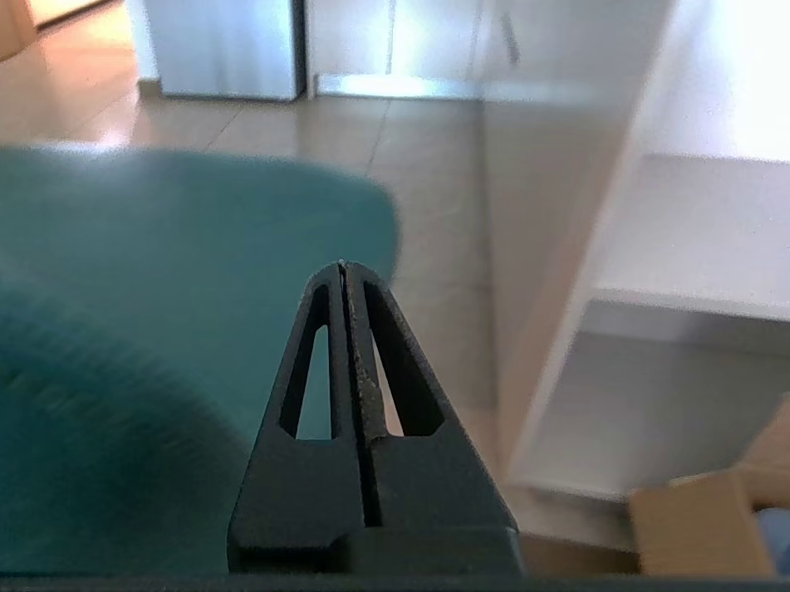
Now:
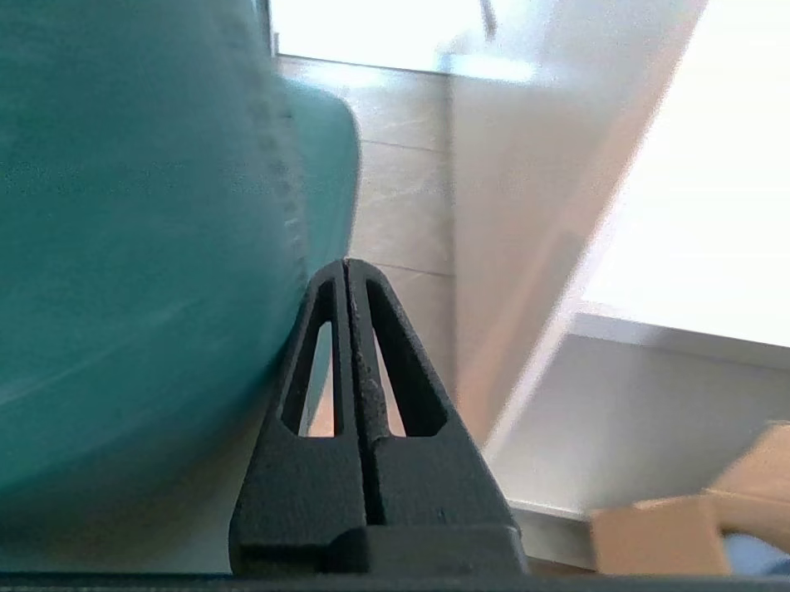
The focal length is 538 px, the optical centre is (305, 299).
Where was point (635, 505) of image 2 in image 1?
[669, 482]
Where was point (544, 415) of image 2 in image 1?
[583, 409]
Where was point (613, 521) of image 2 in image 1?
[649, 499]
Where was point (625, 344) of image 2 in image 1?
[660, 341]
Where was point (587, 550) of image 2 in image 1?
[628, 531]
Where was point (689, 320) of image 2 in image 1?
[692, 301]
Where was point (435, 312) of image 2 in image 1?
[477, 322]
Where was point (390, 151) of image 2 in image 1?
[428, 176]
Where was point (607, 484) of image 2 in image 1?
[646, 470]
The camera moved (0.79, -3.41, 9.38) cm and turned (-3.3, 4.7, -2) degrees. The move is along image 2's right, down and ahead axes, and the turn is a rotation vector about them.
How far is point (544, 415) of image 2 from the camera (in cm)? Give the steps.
Match in image 1: (583, 409)
Lens distortion: small
Without the rotation = (583, 409) rotated by (3.3, -4.7, 2) degrees = (524, 382)
Disparity in y = 382 − 415 = -33 px
Pixels from centre = 382 − 299 = 83 px
Depth = (focal length × move down − pixels from centre × move ahead) / disparity = (538 × (-3.41) − 83 × 9.38) / (-33) = (-1834.58 − 778.54) / (-33) = -2613.12 / (-33) = 79.2 cm
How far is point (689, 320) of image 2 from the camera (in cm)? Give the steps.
Match in image 1: (692, 301)
Lens distortion: small
Without the rotation = (692, 301) rotated by (3.3, -4.7, 2) degrees = (629, 283)
Disparity in x = 629 − 689 = -60 px
Pixels from centre = 629 − 305 = 324 px
Depth = (focal length × move right − pixels from centre × move ahead) / disparity = (538 × 0.79 − 324 × 9.38) / (-60) = (425.02 − 3039.12) / (-60) = -2614.1 / (-60) = 43.6 cm
